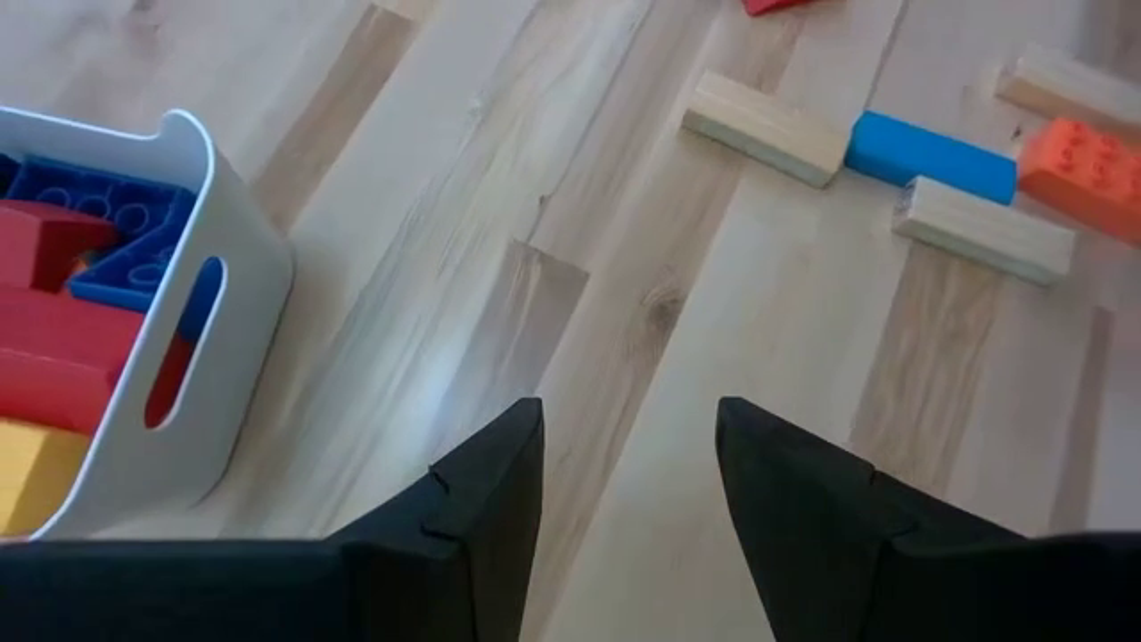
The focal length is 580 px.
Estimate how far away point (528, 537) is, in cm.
9.1
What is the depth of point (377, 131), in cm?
27.3
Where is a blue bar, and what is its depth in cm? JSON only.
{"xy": [927, 159], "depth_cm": 26.7}
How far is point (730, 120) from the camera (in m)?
0.27
